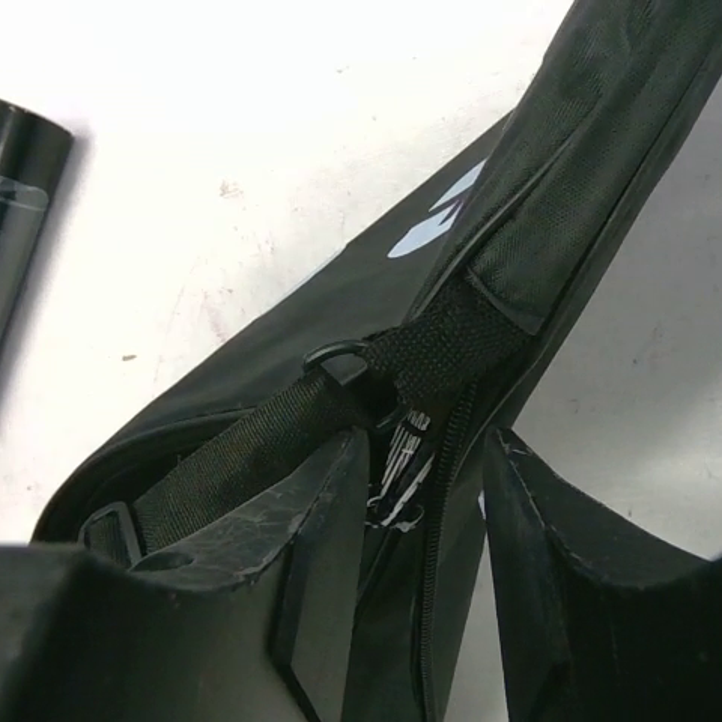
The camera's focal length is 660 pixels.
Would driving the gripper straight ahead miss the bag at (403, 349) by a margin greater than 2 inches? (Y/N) N
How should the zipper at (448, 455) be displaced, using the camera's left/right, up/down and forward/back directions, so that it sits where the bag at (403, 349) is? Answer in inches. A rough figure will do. 0 inches left, 1 inch up and 0 inches back
